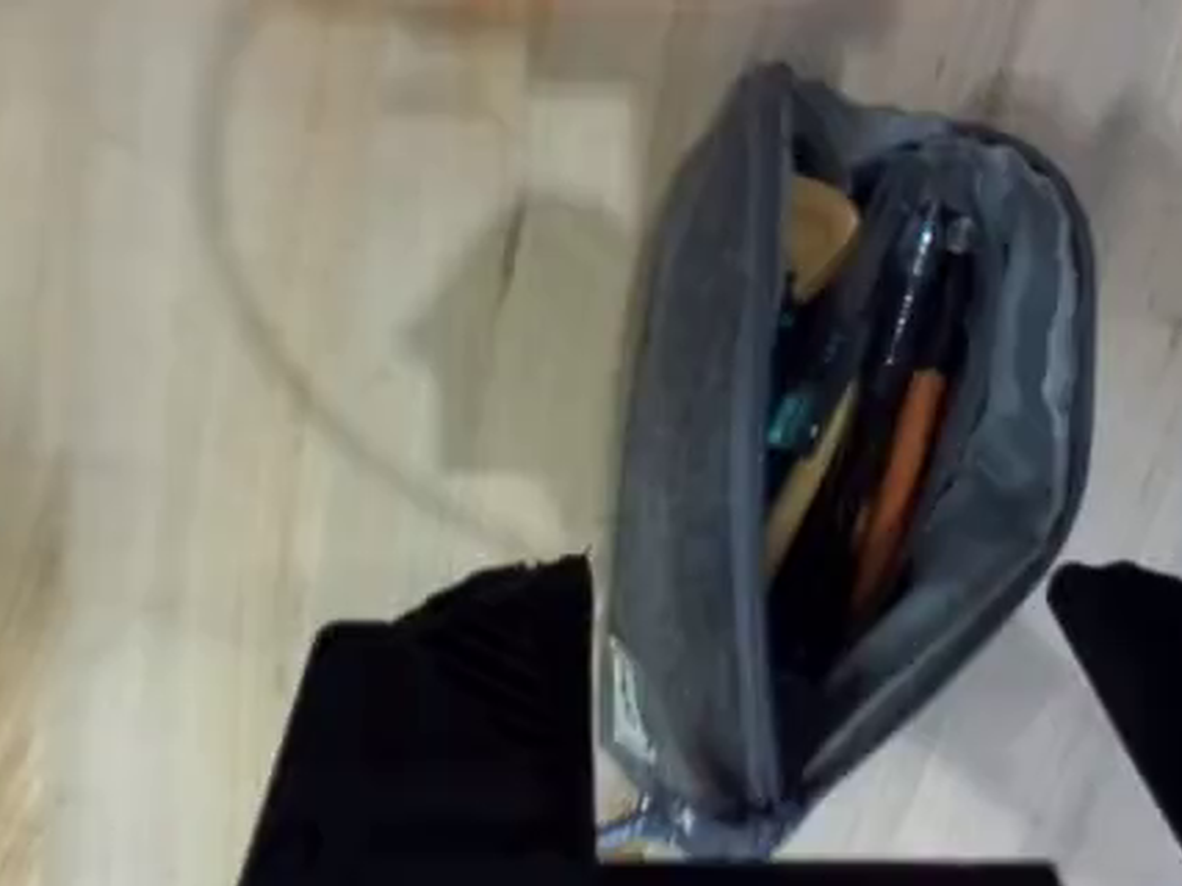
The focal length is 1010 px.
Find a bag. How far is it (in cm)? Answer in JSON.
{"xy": [704, 499], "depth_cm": 25.8}
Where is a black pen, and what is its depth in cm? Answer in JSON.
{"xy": [903, 305], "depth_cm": 27.8}
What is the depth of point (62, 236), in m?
0.32
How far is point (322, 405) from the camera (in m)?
0.33
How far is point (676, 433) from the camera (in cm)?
27.1
